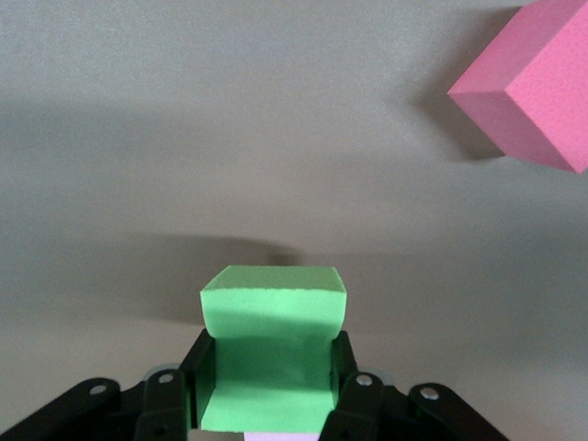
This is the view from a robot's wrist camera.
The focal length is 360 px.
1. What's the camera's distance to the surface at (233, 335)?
The camera is 0.142 m from the surface at (233, 335).
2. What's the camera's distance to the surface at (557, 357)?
The camera is 0.280 m from the surface at (557, 357).
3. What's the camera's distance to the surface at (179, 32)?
The camera is 0.191 m from the surface at (179, 32).
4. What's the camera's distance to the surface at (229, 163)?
The camera is 0.216 m from the surface at (229, 163).
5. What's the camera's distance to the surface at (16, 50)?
The camera is 0.190 m from the surface at (16, 50).
